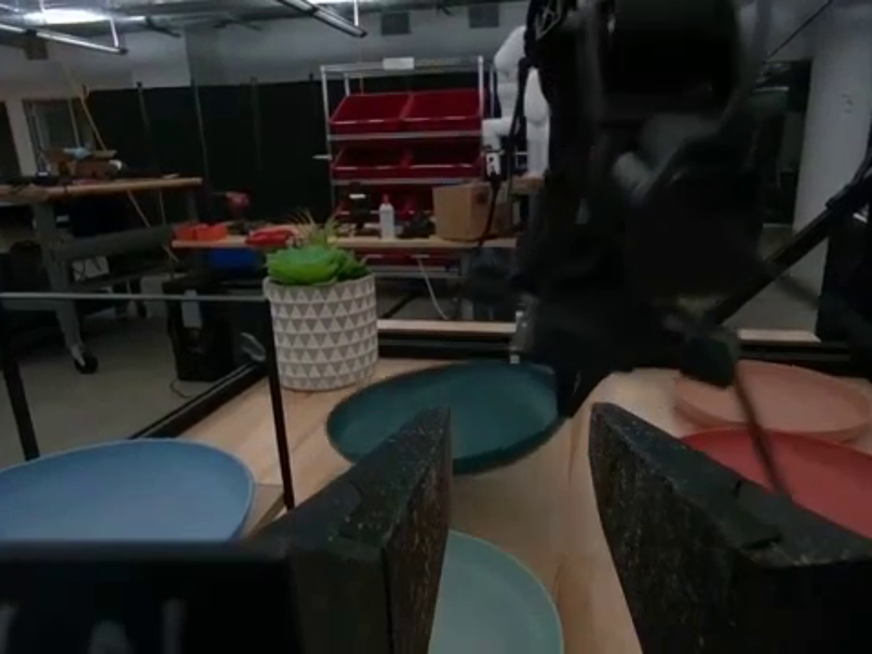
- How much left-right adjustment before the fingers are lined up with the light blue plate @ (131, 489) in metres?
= left by 0.233
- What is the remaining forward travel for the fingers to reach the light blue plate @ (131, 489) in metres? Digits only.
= 0.221
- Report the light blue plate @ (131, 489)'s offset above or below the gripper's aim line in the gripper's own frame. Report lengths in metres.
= down by 0.168
